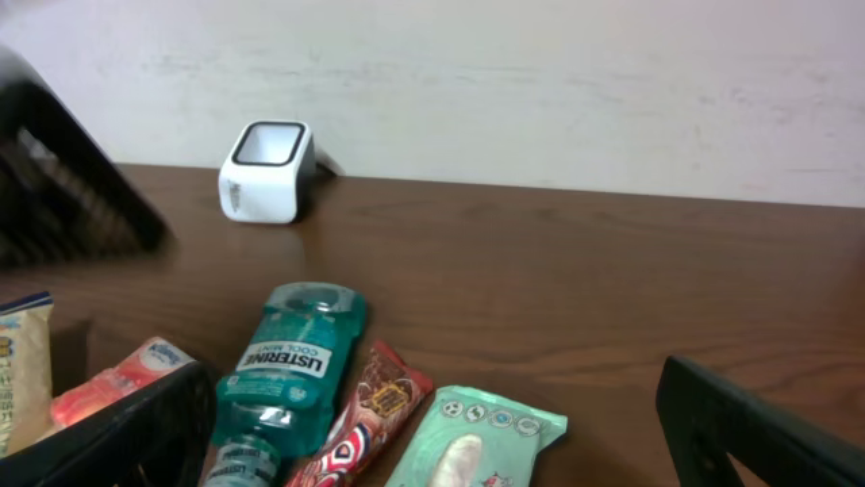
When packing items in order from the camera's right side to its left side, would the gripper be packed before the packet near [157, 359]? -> yes
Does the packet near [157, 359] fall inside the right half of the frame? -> no
